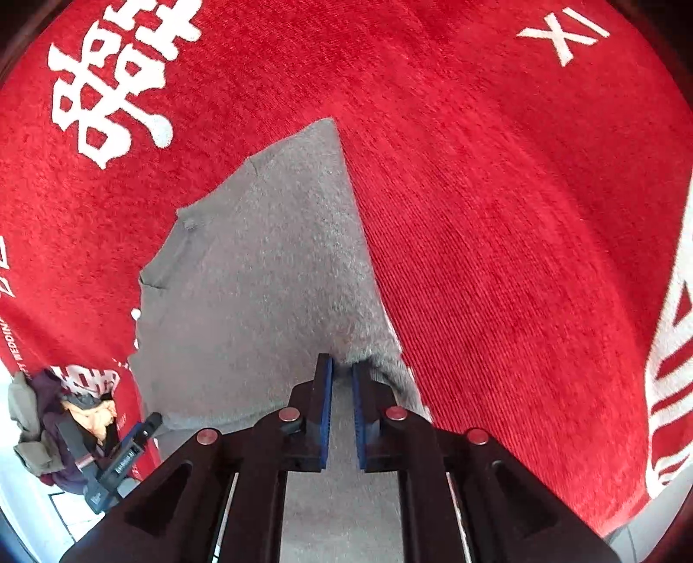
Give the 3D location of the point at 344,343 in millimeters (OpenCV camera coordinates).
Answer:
(1, 23, 117)

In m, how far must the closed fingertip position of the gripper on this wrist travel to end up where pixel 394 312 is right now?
0.036

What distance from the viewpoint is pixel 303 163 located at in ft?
0.490

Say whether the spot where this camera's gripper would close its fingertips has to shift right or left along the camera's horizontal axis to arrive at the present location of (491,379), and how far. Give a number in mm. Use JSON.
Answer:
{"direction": "right", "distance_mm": 66}

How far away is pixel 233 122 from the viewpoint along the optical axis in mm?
194

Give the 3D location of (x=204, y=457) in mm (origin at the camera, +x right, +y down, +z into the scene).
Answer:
(-38, 47, 57)

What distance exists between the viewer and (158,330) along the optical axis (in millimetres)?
255

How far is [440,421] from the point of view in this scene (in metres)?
0.110

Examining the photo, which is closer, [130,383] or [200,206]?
[200,206]

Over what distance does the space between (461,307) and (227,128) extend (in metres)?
0.238

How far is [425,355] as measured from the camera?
0.120 meters

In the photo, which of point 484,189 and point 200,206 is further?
point 200,206

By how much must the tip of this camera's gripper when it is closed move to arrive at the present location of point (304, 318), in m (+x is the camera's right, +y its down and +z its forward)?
(-0.020, -0.023, 0.003)

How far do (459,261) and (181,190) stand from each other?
10.43 inches

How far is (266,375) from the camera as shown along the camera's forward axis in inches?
5.70

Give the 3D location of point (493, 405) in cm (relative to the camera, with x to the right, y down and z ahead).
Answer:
(6.9, 5.2, 10.0)

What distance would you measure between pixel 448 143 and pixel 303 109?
0.415ft

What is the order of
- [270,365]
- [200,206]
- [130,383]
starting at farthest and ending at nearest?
[130,383], [200,206], [270,365]

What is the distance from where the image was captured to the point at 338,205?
13.6 centimetres

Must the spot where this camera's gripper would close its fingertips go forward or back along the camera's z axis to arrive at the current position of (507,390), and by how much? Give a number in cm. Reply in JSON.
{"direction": "back", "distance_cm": 3.0}

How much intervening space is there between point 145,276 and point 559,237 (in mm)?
410

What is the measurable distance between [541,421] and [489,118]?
179mm

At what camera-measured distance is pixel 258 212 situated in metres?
0.163

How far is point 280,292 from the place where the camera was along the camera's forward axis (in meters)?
0.144

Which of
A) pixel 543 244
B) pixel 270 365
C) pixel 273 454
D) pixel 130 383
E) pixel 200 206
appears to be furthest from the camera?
pixel 130 383

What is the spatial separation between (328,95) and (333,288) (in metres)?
0.168
